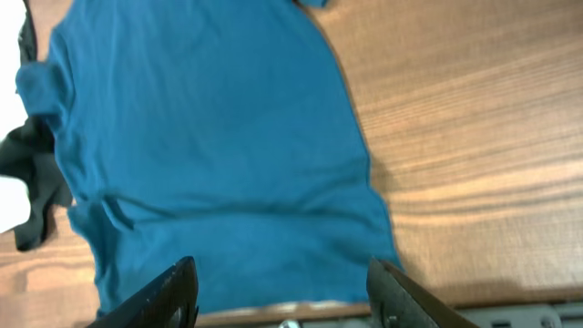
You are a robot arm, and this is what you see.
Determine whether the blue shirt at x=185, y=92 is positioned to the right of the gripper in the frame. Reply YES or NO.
NO

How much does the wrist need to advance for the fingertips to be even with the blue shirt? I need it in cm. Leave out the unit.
38.1

